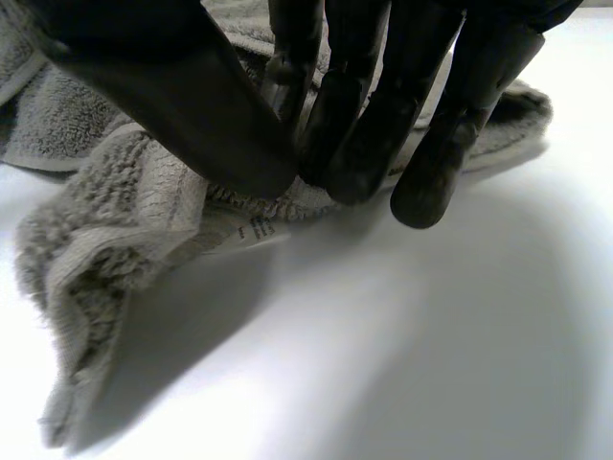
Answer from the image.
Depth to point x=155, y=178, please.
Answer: 4.8 inches.
